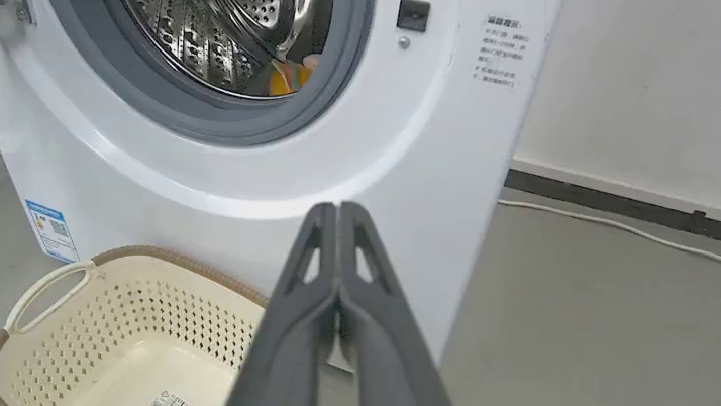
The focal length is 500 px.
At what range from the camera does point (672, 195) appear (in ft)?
3.065

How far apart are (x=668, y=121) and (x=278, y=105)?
2.345ft

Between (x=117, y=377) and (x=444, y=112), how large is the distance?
1.775 ft

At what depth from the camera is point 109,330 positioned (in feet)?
2.063

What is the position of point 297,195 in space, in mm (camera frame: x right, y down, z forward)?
(-66, -8, 508)

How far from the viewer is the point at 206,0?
77.3 centimetres

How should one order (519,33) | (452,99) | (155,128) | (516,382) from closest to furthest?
(519,33) < (452,99) < (155,128) < (516,382)

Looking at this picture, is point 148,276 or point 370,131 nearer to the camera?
point 370,131

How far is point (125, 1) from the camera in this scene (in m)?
0.534

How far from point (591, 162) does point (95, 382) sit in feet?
2.925

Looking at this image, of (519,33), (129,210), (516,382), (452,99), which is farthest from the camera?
(516,382)

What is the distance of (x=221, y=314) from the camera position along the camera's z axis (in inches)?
24.06

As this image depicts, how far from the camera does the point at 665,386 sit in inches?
28.04

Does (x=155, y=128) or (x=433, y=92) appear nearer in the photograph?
(x=433, y=92)

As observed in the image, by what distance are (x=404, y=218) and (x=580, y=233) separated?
0.614 m

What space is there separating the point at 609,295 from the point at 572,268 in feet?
0.234

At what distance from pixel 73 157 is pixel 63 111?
0.192 ft

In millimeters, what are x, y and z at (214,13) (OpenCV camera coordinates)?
(-242, -314, 796)

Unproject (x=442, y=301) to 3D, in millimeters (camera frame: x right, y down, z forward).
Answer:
(82, 99, 509)

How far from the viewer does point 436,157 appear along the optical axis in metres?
0.413

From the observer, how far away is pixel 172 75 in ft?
1.844

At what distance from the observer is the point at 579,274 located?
0.868m

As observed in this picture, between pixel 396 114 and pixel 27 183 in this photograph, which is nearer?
pixel 396 114
